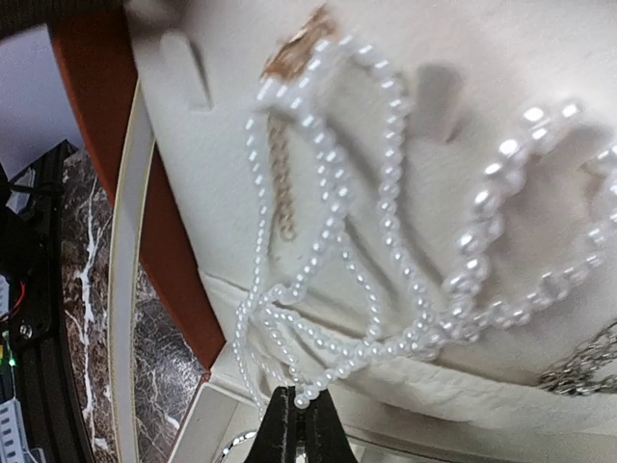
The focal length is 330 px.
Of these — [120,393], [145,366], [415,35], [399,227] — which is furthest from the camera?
[145,366]

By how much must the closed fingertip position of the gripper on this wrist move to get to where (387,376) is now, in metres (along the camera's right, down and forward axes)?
(0.029, -0.004, 0.007)

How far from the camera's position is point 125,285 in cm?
8.6

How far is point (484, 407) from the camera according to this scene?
0.09 meters

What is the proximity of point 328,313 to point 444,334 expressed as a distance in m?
0.03

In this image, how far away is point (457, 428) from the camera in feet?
0.34

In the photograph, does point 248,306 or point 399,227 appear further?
point 248,306

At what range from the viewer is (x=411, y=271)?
0.07m

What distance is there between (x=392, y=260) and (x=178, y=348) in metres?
0.20

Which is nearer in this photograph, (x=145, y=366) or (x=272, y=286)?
(x=272, y=286)

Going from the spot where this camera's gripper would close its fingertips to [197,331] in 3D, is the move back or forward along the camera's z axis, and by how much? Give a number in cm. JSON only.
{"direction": "forward", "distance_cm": 3.6}

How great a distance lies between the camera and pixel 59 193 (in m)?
0.33

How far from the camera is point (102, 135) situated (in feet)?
0.23

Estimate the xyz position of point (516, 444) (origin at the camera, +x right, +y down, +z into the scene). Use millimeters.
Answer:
(86, 84, 93)

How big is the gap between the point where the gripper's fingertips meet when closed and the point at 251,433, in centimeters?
10.9

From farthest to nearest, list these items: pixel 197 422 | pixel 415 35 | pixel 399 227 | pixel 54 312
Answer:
pixel 54 312, pixel 197 422, pixel 399 227, pixel 415 35

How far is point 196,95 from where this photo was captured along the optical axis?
0.07m

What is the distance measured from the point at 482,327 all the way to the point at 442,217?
0.03 metres

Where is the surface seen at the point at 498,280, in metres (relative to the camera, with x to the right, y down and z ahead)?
(0.044, 0.011, 0.064)

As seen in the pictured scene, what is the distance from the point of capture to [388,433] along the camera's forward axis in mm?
116

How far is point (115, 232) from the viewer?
8.1 cm

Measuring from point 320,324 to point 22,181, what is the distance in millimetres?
505

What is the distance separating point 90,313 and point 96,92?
0.806 feet

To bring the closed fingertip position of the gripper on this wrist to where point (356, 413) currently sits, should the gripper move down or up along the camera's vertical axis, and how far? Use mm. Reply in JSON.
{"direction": "down", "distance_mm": 22}

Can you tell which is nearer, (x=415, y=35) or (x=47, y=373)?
(x=415, y=35)

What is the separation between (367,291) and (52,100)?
1.599ft

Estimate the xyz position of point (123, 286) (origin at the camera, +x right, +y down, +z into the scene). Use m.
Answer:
(-0.051, 0.016, 0.086)
